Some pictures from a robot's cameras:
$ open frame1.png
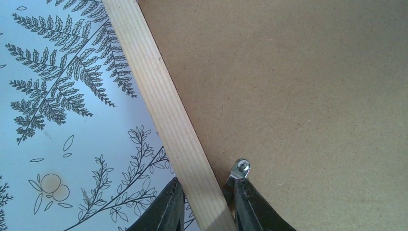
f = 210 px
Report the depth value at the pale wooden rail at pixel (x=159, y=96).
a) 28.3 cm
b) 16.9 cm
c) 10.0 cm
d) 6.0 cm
c
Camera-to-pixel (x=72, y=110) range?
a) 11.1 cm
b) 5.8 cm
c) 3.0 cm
a
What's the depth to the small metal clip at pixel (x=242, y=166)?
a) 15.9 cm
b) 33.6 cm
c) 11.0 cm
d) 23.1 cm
c
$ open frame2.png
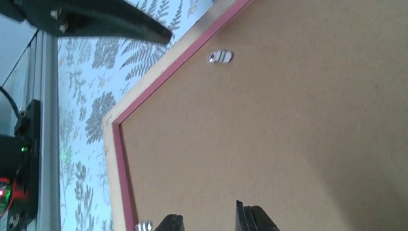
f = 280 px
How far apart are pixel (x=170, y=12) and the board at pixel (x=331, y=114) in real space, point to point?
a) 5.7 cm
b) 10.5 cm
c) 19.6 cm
c
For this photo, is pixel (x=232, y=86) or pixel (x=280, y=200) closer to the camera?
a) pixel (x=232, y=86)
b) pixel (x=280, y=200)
b
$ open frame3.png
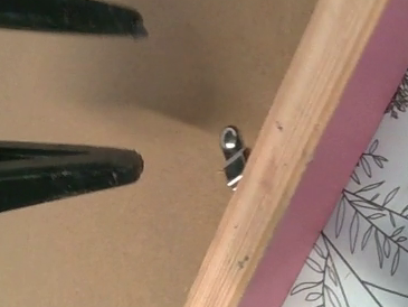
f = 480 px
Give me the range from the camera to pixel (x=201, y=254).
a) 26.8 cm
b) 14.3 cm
b
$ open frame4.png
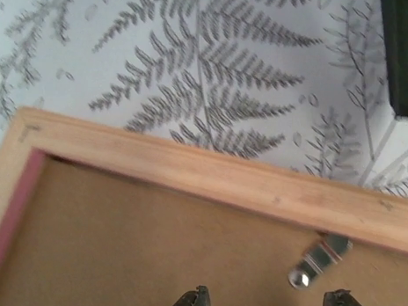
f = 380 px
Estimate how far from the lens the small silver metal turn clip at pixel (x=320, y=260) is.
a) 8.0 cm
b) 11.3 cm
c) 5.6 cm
b
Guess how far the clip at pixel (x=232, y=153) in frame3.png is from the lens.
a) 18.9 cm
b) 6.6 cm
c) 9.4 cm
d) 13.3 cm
d
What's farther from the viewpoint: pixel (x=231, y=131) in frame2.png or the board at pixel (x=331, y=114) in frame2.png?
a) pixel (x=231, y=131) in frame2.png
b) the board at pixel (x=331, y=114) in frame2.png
a
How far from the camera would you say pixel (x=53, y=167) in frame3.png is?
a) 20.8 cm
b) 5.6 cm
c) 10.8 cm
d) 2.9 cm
c
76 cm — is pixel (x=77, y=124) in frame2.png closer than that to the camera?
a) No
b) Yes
b
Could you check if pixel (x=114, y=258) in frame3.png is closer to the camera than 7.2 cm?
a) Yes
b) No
b
